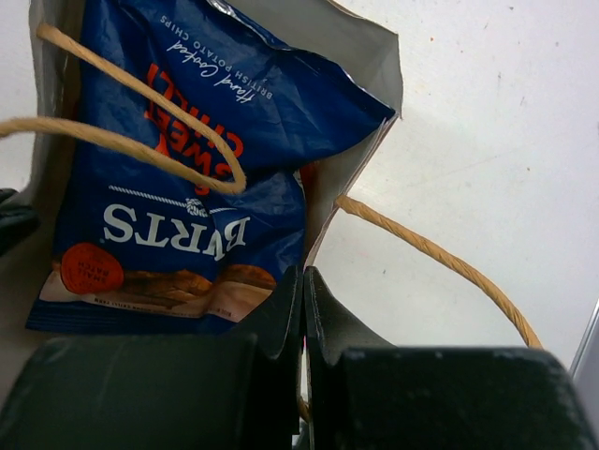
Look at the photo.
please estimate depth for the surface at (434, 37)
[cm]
41.6

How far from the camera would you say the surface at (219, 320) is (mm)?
200

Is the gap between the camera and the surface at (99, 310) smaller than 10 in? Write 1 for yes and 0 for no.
1

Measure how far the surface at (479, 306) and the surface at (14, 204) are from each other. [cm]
46.6

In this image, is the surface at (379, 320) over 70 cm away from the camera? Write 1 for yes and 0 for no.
0

